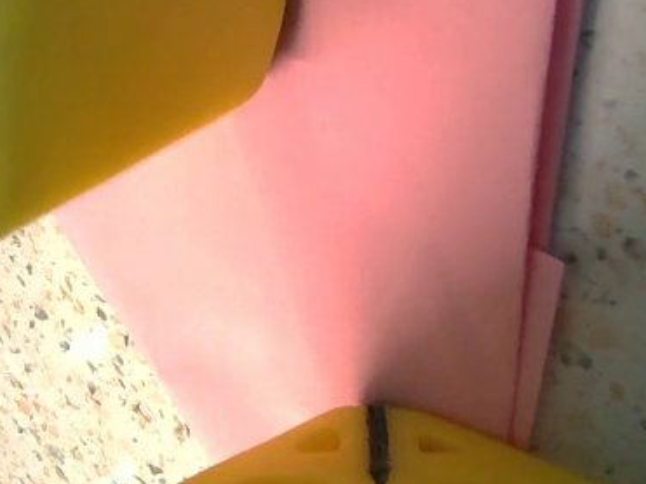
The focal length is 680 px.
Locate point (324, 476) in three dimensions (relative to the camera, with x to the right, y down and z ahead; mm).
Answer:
(0, 24, 74)

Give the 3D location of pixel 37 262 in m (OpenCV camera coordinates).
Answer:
(-0.054, 0.004, 0.134)

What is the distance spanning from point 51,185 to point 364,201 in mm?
35

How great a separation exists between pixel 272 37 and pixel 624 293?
0.152 ft

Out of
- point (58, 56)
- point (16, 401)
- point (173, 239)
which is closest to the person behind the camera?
point (58, 56)

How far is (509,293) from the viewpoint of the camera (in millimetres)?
74

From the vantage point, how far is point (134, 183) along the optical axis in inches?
4.20

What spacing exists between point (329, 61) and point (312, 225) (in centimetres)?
2.1

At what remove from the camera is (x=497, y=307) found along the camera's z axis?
0.247 feet

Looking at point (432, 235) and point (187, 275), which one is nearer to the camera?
point (432, 235)

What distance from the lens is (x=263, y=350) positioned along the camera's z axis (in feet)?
0.34

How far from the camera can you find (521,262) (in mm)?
71

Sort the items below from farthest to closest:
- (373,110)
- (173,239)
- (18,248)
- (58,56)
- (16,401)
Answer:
(16,401), (18,248), (173,239), (373,110), (58,56)

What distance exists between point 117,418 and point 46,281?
30 mm

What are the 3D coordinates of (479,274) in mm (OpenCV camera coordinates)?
(17, 4, 75)

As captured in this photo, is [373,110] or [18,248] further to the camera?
[18,248]

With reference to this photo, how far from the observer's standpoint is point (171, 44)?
62mm

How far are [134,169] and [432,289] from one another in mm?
52

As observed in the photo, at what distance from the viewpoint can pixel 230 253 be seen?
0.10m

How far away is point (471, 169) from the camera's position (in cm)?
7.1

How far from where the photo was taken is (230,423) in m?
0.12

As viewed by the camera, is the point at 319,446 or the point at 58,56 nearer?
the point at 58,56

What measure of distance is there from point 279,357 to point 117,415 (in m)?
0.05
